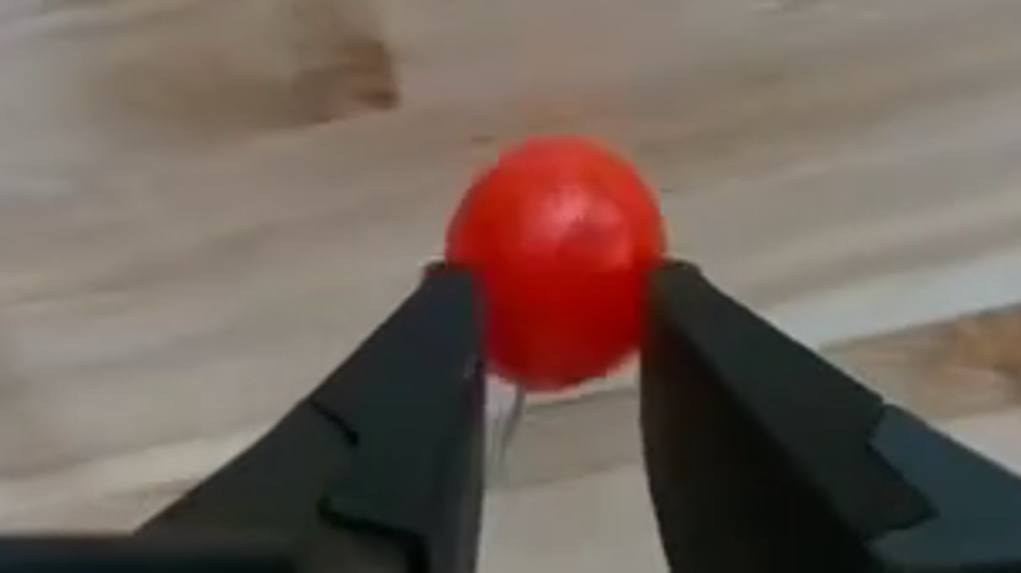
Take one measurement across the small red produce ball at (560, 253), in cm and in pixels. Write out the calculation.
Actual size ≈ 2.5 cm
Edge pixels: (518, 145), (607, 371)
Size in the image = √((607 − 518)² + (371 − 145)²) = 243 px
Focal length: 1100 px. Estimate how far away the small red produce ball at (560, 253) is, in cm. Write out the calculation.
Distance from the camera = focal length × actual size ÷ size in the image = 1100 × 2.5 ÷ 243 = 11.3 cm
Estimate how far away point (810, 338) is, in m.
0.148
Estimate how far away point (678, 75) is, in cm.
13.6
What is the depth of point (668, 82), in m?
0.136
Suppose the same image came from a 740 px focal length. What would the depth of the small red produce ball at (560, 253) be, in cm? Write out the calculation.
Distance from the camera = focal length × actual size ÷ size in the image = 740 × 2.5 ÷ 243 = 7.6 cm
